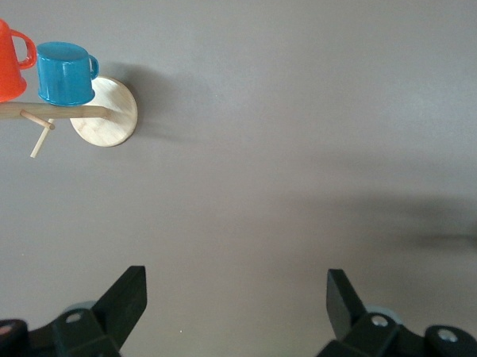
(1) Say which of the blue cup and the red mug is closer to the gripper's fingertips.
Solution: It's the red mug that's closer.
